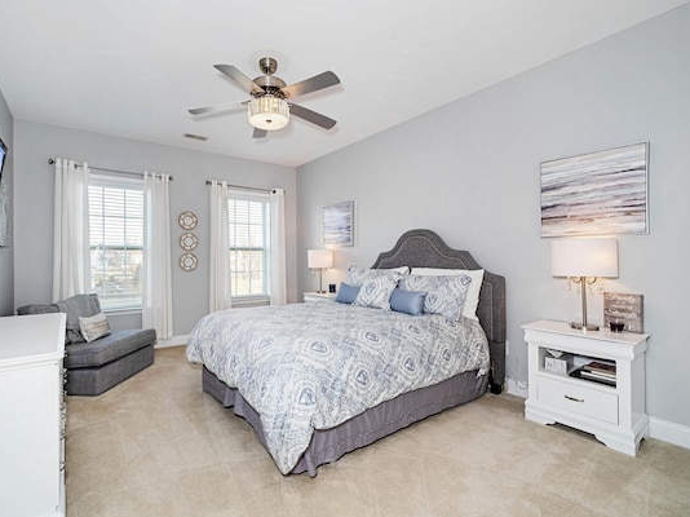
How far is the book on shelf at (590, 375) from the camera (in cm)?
258.2
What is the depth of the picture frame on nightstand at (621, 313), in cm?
267.8
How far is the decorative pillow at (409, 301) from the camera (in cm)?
340.0
